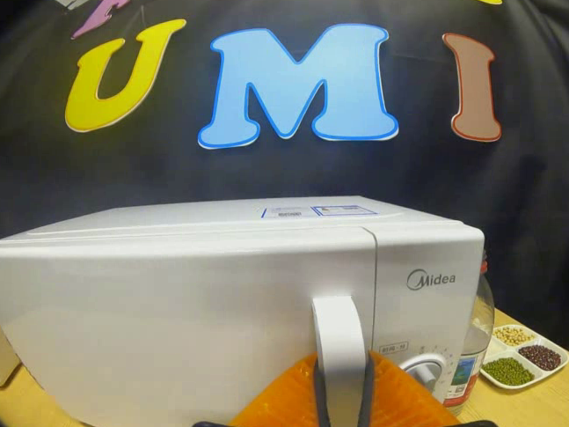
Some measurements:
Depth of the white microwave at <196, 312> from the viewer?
14.6 cm.
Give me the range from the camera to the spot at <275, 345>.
14.8 cm.
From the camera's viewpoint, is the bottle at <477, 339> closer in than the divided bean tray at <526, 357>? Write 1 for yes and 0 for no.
1
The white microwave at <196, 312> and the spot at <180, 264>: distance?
3.2 cm.
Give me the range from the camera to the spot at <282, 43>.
46.0 cm.
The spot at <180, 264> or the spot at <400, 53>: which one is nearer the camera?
The spot at <180, 264>.
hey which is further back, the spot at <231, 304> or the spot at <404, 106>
The spot at <404, 106>.
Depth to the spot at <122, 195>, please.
50.0 cm.
